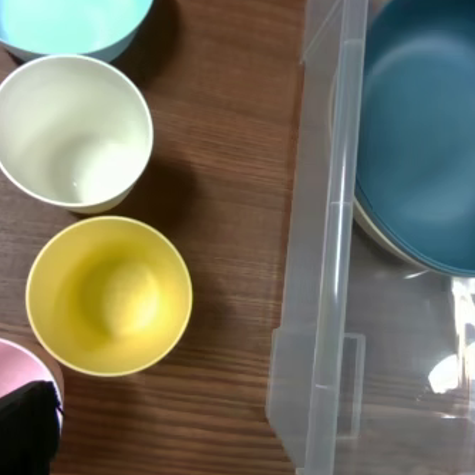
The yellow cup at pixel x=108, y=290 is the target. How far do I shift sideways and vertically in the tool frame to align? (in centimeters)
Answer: It's 11.2 centimeters left and 8.6 centimeters down in the gripper's frame.
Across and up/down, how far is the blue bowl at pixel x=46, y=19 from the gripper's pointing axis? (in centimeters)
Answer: The sideways and vertical offset from the gripper's axis to the blue bowl at pixel x=46, y=19 is 15.8 centimeters left and 7.1 centimeters up.
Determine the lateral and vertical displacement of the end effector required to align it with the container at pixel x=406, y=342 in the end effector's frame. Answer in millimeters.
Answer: To line the gripper up with the container at pixel x=406, y=342 in its own frame, it should move 95 millimeters right and 154 millimeters down.
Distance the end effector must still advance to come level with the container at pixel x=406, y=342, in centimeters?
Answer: Close to 21.5 centimeters.
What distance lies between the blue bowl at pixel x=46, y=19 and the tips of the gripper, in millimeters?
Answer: The gap is 320 millimeters.
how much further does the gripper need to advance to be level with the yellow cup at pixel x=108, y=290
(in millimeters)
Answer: About 181 millimeters along the axis.
